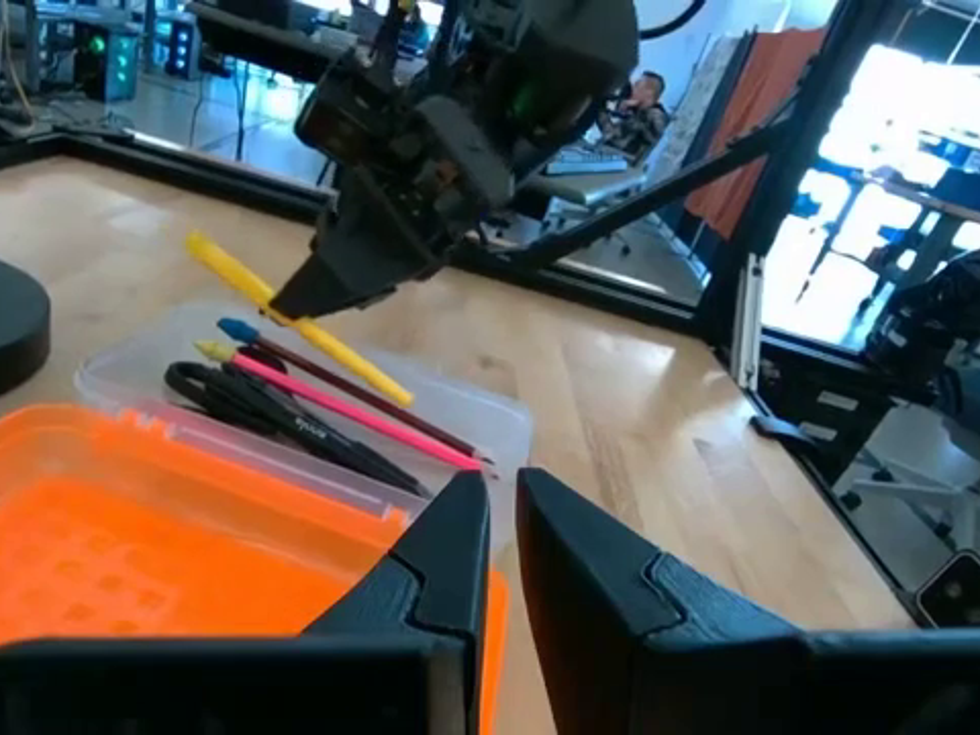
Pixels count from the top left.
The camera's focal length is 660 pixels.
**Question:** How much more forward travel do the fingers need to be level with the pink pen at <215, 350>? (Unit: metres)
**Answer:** 0.26 metres

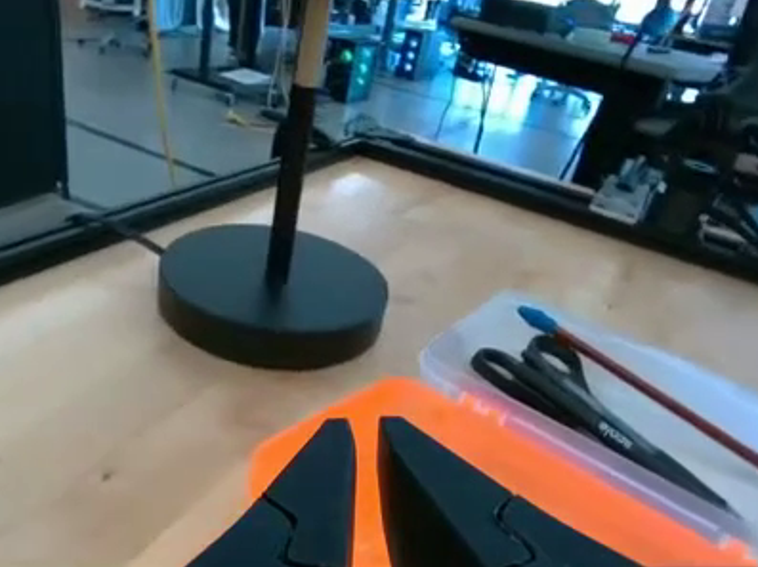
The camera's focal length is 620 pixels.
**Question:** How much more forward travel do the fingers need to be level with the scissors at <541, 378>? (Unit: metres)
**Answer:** 0.23 metres

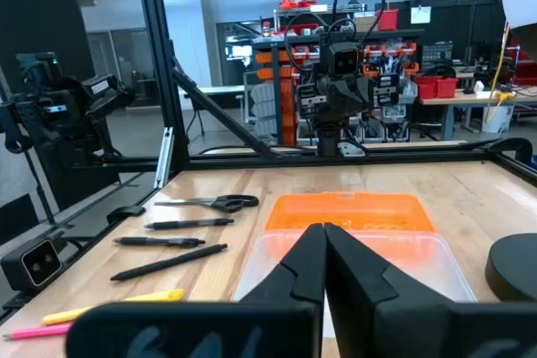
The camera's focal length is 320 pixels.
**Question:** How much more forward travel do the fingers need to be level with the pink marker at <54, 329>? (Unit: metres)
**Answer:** 0.14 metres

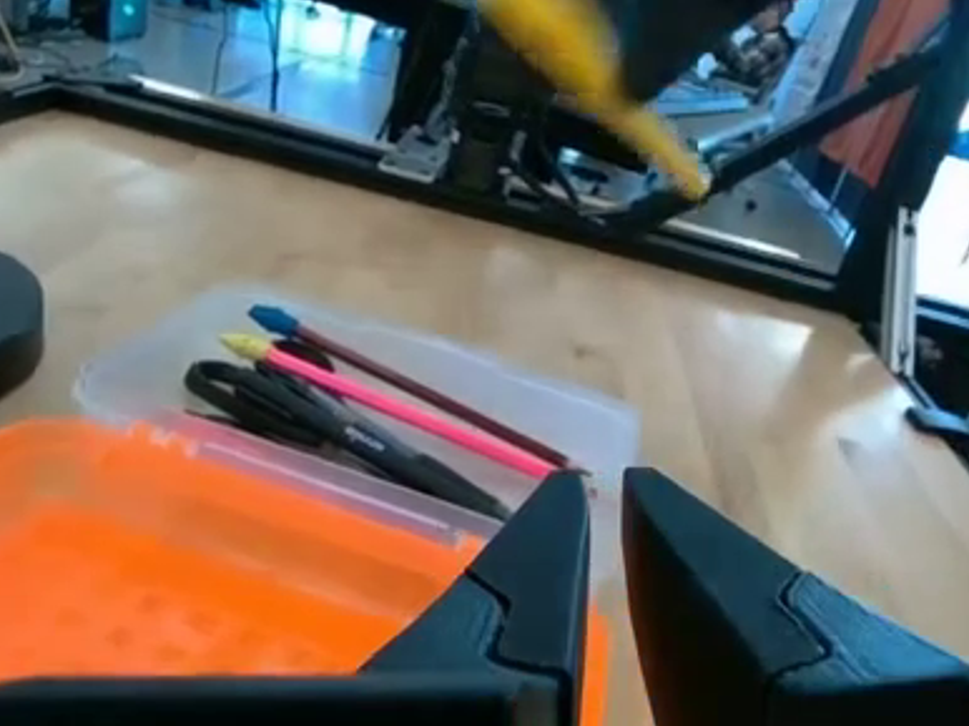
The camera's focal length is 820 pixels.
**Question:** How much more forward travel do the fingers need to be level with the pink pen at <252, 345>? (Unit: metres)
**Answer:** 0.26 metres

